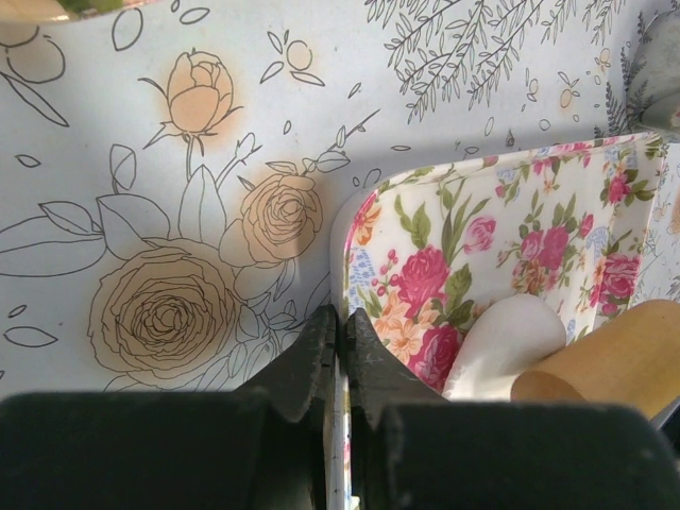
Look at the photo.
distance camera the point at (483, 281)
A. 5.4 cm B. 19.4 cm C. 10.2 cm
B.

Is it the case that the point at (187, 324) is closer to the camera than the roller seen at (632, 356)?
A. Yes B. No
A.

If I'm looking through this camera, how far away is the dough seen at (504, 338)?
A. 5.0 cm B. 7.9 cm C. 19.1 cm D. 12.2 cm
C.

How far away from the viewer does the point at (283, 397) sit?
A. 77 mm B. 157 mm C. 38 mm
A.

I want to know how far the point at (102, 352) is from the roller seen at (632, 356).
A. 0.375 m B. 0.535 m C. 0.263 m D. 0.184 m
D.

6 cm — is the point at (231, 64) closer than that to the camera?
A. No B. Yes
A.

